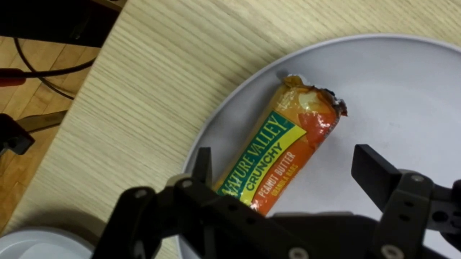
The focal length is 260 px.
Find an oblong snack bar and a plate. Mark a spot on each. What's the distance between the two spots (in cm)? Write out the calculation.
Oblong snack bar: pixel (298, 119), depth ≈ 15.9 cm
Plate: pixel (391, 72), depth ≈ 17.2 cm
Gap across the image ≈ 7.1 cm
Depth gap = 17.2 − 15.9 = 1.3 cm
Total distance = √(gap across the image² + depth gap²) = √(7.1² + 1.3²) = 7.2 cm
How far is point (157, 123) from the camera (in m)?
0.19
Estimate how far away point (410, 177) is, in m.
0.11
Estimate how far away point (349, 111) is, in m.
0.18
